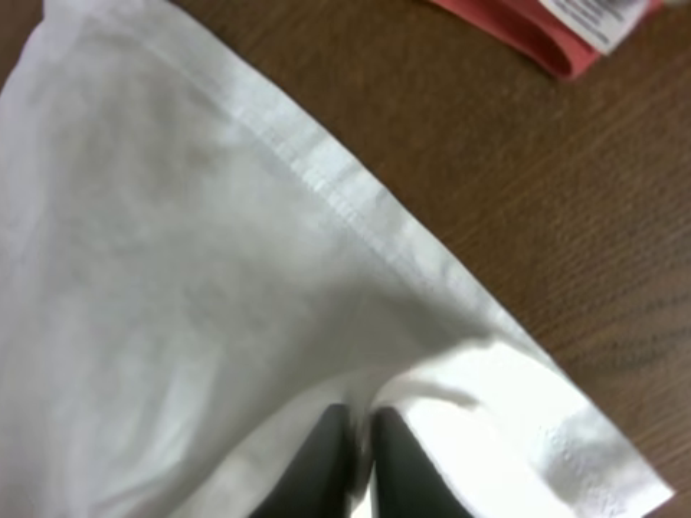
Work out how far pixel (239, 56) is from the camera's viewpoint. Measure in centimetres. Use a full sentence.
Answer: The z-distance from the camera to pixel (239, 56) is 18.6 centimetres.
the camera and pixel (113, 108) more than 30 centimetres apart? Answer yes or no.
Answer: no
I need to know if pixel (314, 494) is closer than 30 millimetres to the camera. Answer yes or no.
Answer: no
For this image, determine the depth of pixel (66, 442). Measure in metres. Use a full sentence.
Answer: Relative to the camera, pixel (66, 442) sits at a depth of 0.223 metres.
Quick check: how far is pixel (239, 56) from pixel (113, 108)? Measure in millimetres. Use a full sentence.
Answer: Pixel (239, 56) and pixel (113, 108) are 65 millimetres apart.
